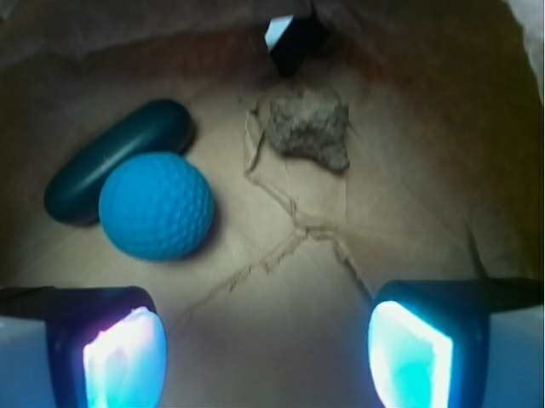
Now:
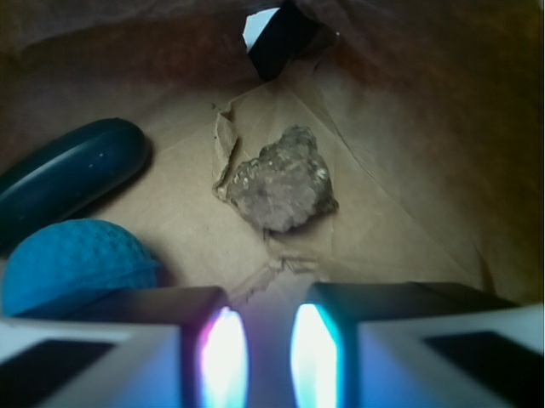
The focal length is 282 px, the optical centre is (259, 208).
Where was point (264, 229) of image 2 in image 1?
[290, 204]
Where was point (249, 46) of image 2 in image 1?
[270, 46]
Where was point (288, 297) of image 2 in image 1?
[311, 259]
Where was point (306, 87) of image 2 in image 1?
[321, 82]
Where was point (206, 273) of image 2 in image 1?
[244, 242]
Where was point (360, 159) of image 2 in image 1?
[367, 144]
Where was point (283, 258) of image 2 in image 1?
[307, 228]
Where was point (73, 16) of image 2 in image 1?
[132, 28]
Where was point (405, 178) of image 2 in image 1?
[405, 160]
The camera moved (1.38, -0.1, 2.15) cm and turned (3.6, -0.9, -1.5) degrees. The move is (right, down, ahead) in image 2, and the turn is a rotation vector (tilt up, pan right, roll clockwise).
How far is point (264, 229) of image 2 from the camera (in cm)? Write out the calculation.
Same point in image 1: (290, 204)
Lens distortion: small
Corrected for the turn = (290, 204) rotated by (-3.6, 0.9, 1.5) degrees = (294, 223)
Shift in x = 294 - 264 = 30 px
Pixels from centre = 294 - 259 = 35 px
Depth = (focal length · move right - pixels from centre · move ahead) / shift = (282 · 1.38 - 35 · 2.15) / 30 = (389.16 - 75.25) / 30 = 313.91 / 30 = 10.5 cm
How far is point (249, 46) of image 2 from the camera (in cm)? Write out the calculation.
Same point in image 1: (270, 46)
Lens distortion: small
Corrected for the turn = (270, 46) rotated by (-3.6, 0.9, 1.5) degrees = (278, 69)
Shift in x = 278 - 249 = 29 px
Pixels from centre = 278 - 259 = 19 px
Depth = (focal length · move right - pixels from centre · move ahead) / shift = (282 · 1.38 - 19 · 2.15) / 29 = (389.16 - 40.85) / 29 = 348.31 / 29 = 12.0 cm
